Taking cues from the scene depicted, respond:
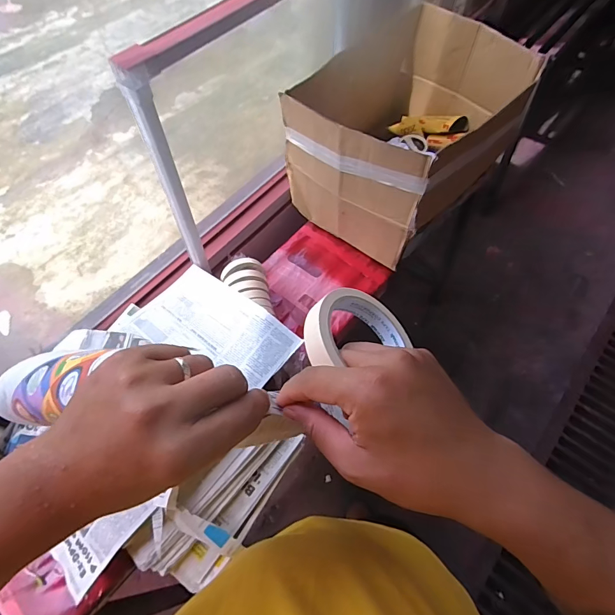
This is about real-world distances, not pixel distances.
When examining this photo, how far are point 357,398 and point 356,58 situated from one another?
2.654ft

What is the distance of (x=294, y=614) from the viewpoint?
0.271 meters

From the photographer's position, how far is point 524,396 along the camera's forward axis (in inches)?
56.25

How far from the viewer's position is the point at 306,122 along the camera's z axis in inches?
28.44

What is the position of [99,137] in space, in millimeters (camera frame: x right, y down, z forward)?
(-1210, -984, 2183)

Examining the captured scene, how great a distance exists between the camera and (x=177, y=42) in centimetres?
50.9

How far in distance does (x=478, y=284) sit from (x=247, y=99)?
178.0cm

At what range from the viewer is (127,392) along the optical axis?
195mm

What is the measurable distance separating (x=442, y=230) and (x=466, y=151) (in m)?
0.851

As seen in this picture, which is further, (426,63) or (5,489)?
(426,63)

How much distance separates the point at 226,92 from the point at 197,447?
106.15 inches

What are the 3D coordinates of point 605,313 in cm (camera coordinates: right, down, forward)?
(122.8, 2.5, 159.8)

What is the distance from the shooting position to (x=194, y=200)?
2072mm

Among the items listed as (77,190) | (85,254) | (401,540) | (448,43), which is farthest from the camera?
(77,190)

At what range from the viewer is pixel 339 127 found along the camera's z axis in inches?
26.42

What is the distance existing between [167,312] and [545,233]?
1.848 m

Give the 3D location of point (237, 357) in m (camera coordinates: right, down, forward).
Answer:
(-0.127, 0.091, 0.676)

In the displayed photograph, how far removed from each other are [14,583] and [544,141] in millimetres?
2907

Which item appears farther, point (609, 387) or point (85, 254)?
point (85, 254)

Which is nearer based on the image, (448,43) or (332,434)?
(332,434)

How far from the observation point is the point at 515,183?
6.945 ft

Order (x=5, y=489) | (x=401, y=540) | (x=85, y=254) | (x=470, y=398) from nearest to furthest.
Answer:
(x=5, y=489) → (x=401, y=540) → (x=470, y=398) → (x=85, y=254)

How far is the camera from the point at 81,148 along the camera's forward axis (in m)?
2.169
